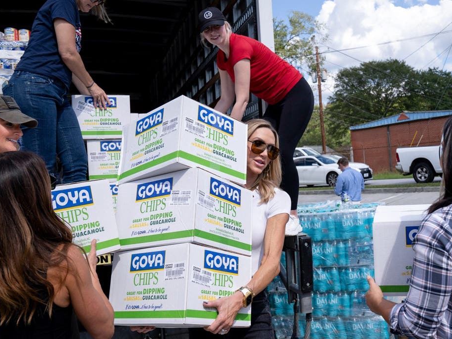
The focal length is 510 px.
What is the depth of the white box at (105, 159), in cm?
365.2
